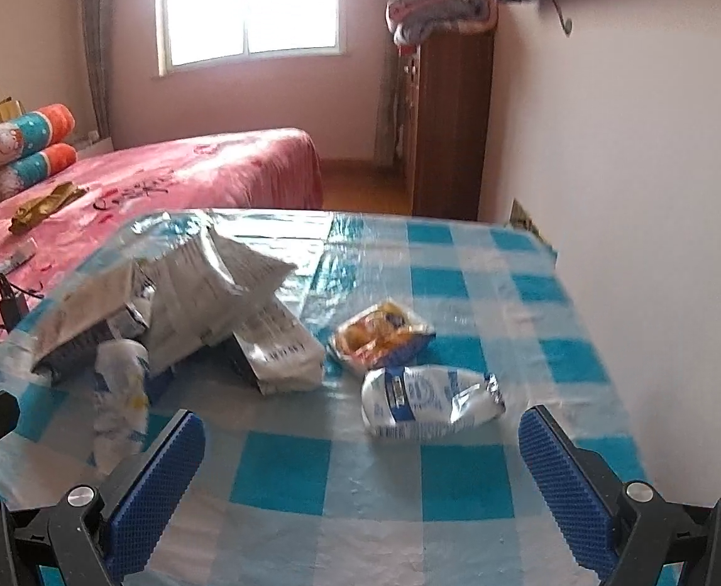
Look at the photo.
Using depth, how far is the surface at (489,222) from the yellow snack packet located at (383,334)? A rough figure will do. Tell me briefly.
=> 1.4 m or so.
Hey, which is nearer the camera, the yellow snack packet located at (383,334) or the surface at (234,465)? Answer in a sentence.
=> The surface at (234,465) is nearer the lens.
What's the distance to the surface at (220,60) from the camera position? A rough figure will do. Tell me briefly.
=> Around 2.3 m.
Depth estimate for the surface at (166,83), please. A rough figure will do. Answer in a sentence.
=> The camera is 2.4 m from the surface at (166,83).
